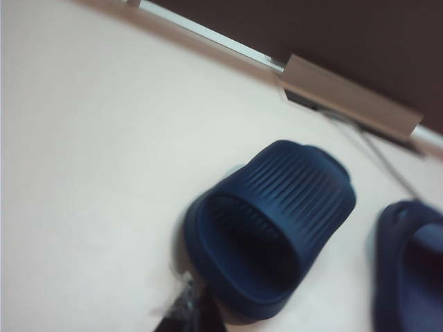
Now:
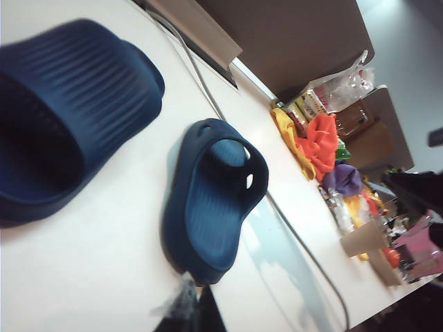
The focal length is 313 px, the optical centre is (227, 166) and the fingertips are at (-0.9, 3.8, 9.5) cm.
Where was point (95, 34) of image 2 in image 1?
[292, 151]
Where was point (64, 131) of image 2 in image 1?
[283, 237]
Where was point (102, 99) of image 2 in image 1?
[306, 205]
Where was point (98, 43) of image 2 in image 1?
[295, 157]
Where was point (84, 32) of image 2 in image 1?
[284, 152]
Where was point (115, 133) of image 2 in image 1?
[320, 233]
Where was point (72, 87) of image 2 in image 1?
[283, 199]
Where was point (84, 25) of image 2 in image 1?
[283, 146]
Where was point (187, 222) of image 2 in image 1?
[403, 320]
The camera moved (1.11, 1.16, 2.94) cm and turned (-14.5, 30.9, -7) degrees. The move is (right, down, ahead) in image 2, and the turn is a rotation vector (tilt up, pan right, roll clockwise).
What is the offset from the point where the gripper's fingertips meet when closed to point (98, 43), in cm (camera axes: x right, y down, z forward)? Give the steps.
Match in image 1: (295, 157)
Lens distortion: small
With the camera's turn undone = (295, 157) rotated by (14.5, -30.9, 7) degrees = (126, 70)
Shift in x = 126 - 98 = 28 px
Pixels from centre = 126 - 227 = -101 px
Depth = (focal length * move right - pixels from centre * move ahead) / shift = (313 * 1.11 - (-101) * 2.94) / 28 = (347.43 - (-296.94)) / 28 = 644.37 / 28 = 23.0 cm
Right of the camera = (x - centre x) * depth / focal length = (98 - 227) * 23.0 / 313 = -9.5 cm
Down from the camera = (y - centre y) * depth / focal length = (43 - 166) * 23.0 / 313 = -9.0 cm
Offset = (right, down, depth) - fingertips = (-9.5, -9.0, 23.0) - (-0.9, 3.8, 9.5) = (-8.6, -12.8, 13.5) cm
Between the fingers? no
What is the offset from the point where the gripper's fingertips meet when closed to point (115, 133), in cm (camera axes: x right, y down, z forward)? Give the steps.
Match in image 1: (320, 233)
Lens distortion: small
With the camera's turn undone = (320, 233) rotated by (14.5, -30.9, 7) degrees = (142, 151)
Shift in x = 142 - 115 = 27 px
Pixels from centre = 142 - 227 = -85 px
Depth = (focal length * move right - pixels from centre * move ahead) / shift = (313 * 1.11 - (-85) * 2.94) / 27 = (347.43 - (-249.9)) / 27 = 597.33 / 27 = 22.1 cm
Right of the camera = (x - centre x) * depth / focal length = (115 - 227) * 22.1 / 313 = -7.9 cm
Down from the camera = (y - centre y) * depth / focal length = (133 - 166) * 22.1 / 313 = -2.3 cm
Offset = (right, down, depth) - fingertips = (-7.9, -2.3, 22.1) - (-0.9, 3.8, 9.5) = (-7.0, -6.1, 12.6) cm
Between the fingers? no
